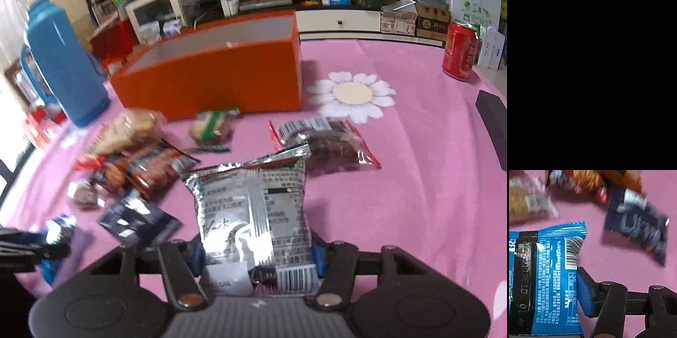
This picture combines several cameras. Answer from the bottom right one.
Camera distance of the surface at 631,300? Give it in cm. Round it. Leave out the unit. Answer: 10
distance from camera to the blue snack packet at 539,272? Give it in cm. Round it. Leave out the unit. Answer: 13
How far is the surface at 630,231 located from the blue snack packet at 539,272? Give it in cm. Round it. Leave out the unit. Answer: 11
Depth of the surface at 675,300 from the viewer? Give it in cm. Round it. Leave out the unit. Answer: 10
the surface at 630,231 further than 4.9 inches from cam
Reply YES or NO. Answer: YES
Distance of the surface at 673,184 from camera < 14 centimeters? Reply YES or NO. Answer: NO
